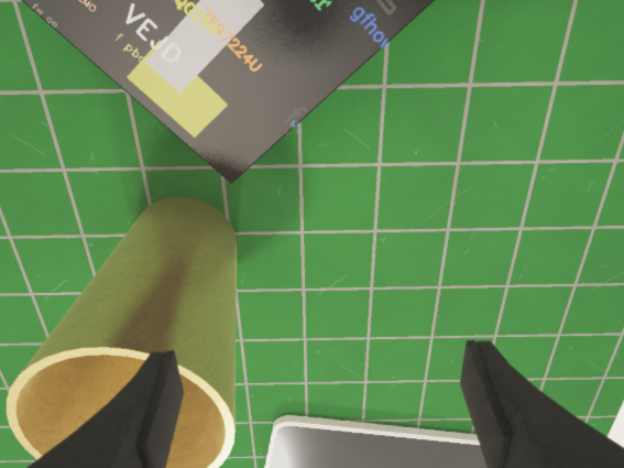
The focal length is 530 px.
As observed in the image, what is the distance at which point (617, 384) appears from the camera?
13.28 inches

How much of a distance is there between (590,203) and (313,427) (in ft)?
0.698

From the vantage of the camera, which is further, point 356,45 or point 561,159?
point 561,159

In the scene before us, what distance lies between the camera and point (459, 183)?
25.8 centimetres

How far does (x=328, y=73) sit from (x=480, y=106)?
0.080 metres

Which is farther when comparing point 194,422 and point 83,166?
point 83,166

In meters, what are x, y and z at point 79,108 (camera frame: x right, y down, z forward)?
(-0.103, -0.056, 0.235)

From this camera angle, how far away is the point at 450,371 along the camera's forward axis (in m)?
0.329

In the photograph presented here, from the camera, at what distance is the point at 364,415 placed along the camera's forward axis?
0.350 metres

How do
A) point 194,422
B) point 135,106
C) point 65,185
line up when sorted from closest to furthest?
point 194,422
point 135,106
point 65,185

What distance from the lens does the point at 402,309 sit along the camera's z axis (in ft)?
0.988

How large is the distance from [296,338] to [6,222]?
0.546 feet

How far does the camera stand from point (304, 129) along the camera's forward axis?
0.793ft

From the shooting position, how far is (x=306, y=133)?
9.56 inches

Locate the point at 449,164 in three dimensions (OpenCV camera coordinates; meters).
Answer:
(0.065, -0.033, 0.252)

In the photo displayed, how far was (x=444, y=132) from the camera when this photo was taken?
0.799 ft

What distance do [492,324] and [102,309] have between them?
0.220m
